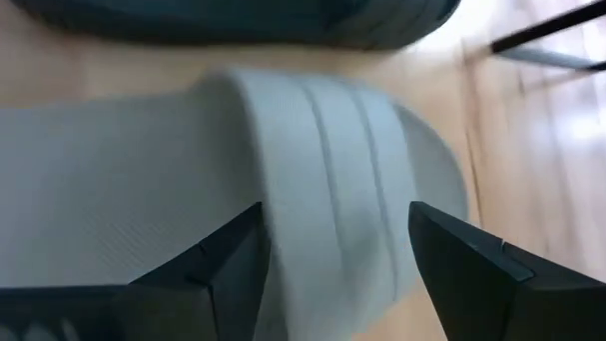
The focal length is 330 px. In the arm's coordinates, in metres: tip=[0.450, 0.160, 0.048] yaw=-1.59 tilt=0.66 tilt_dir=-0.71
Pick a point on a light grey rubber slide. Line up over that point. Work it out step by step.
Light grey rubber slide: at (329, 161)
Going straight down, the gripper lands at: (342, 215)
Offset right in the picture ~ -0.004 m
Offset up in the picture ~ 0.019 m
Picture right, in the arm's axes = (cos(yaw), sin(yaw)) = (cos(-1.59), sin(-1.59)) = (-0.019, -1.000)
Picture up, in the arm's axes = (-sin(yaw), cos(yaw)) = (1.000, -0.019)
Move = offset right * picture right + offset up * picture up = -0.004 * (-0.019, -1.000) + 0.019 * (1.000, -0.019) = (0.019, 0.004) m
Goal = tip + move = (0.450, 0.160) + (0.019, 0.004) = (0.469, 0.164) m
Distance to move = sqrt(0.019**2 + 0.004**2) = 0.019 m
Lined up to begin with (within 0.02 m)? 0.019 < 0.02, so yes
